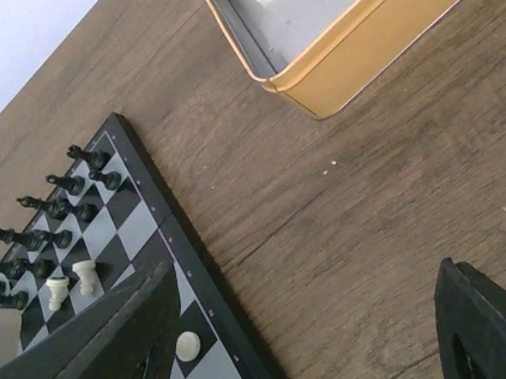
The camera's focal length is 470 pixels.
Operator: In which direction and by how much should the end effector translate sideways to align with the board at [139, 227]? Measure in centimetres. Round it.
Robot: Left by 12 centimetres.
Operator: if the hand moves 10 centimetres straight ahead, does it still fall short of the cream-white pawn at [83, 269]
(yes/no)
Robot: Yes.
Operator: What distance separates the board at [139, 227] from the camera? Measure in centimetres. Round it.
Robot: 34 centimetres.
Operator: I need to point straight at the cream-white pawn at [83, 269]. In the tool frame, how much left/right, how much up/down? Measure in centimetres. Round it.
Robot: Left by 16 centimetres and down by 17 centimetres.
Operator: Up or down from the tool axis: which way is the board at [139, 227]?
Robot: Down.
